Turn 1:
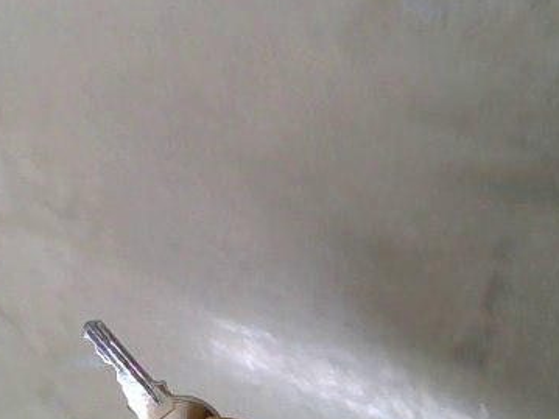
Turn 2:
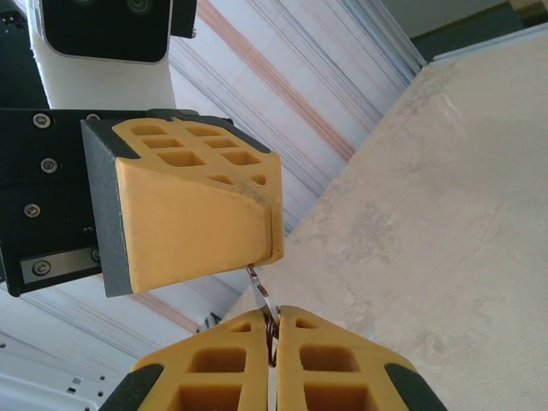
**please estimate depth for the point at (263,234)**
7.9 centimeters

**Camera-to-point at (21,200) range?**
11.3 centimeters

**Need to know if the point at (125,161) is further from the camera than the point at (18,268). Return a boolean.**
false

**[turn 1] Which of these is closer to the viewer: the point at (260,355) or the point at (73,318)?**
the point at (260,355)

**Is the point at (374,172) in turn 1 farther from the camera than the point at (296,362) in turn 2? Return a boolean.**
true

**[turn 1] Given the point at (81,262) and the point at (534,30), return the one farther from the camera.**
the point at (81,262)

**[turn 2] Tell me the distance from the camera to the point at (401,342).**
35.3 centimeters

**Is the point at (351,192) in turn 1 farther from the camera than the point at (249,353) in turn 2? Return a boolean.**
true

